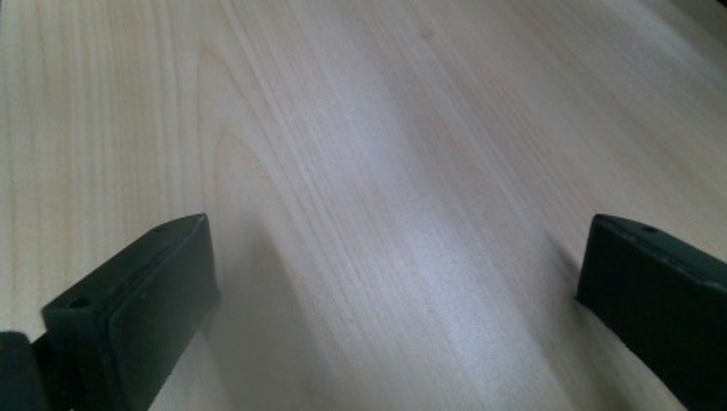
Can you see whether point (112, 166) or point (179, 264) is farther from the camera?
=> That's point (112, 166).
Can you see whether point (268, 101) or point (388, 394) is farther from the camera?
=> That's point (268, 101).
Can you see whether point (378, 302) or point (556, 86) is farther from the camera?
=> That's point (556, 86).
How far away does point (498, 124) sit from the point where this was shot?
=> Depth: 12.1 centimeters.
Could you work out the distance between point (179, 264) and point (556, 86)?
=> Roughly 12.8 centimeters in a straight line.
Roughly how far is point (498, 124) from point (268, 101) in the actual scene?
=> approx 7.6 centimeters
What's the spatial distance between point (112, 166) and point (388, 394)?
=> They're about 10.4 centimeters apart.
